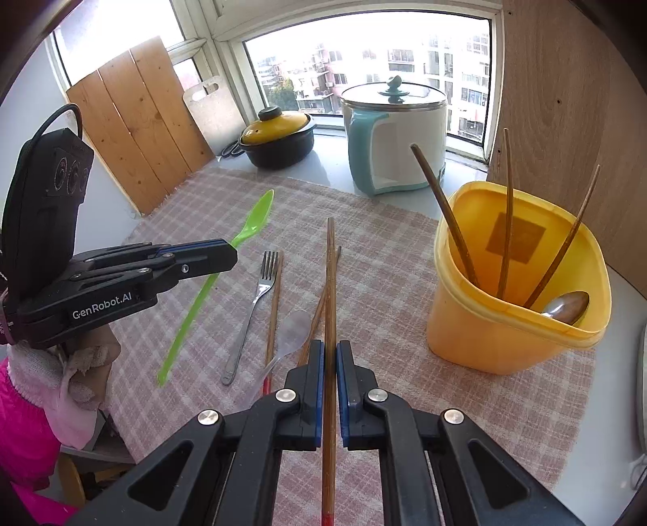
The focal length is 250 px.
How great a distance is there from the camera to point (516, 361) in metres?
0.15

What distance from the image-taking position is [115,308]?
0.270ft

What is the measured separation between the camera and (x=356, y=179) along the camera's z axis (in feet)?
1.08

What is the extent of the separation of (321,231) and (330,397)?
10.94 inches

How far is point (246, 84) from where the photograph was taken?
1.769 feet

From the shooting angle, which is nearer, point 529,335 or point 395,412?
point 395,412

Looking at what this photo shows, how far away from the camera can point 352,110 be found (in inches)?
11.14

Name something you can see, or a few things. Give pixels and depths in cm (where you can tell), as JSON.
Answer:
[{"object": "clear plastic spoon", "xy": [293, 328]}, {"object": "yellow utensil holder", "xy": [485, 336], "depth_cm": 13.9}, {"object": "metal fork", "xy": [259, 291], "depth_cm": 31.5}, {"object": "wooden chopstick", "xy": [330, 275]}]

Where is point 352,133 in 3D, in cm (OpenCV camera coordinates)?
(3.5, -18.8, 27.8)

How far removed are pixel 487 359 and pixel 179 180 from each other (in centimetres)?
75.2

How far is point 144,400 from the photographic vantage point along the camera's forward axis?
0.830 ft

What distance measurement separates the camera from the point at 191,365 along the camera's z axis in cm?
27.3

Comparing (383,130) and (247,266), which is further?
(247,266)

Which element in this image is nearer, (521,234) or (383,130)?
(521,234)

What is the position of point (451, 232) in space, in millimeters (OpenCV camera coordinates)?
(77, -30, 137)

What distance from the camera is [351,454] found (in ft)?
0.63

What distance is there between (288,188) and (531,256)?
394 millimetres

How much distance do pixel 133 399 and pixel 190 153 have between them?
24.07 inches
